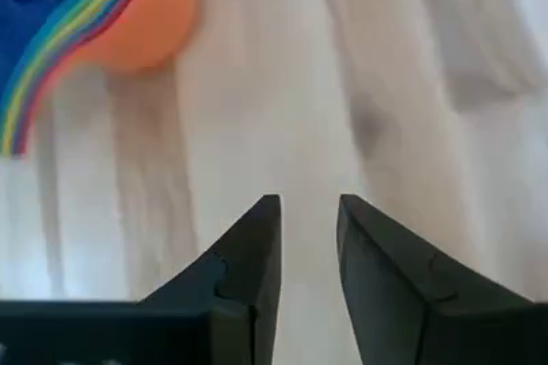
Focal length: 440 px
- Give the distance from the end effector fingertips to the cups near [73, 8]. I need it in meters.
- 0.146 meters.
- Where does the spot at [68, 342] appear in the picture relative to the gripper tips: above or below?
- Below.
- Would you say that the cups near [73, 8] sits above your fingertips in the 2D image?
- Yes.
